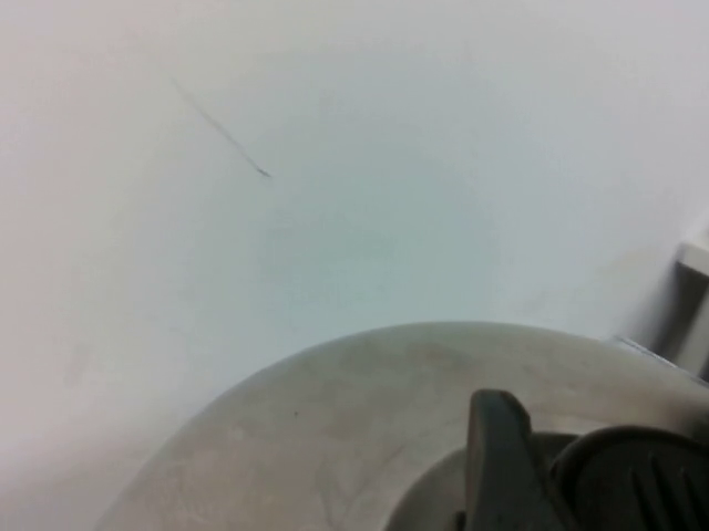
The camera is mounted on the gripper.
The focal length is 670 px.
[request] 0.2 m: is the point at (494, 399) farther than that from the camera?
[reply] no
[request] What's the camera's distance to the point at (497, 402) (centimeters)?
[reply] around 10.6 cm
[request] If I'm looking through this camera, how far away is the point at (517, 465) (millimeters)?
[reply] around 86 mm
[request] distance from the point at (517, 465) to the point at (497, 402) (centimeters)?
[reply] around 2.1 cm
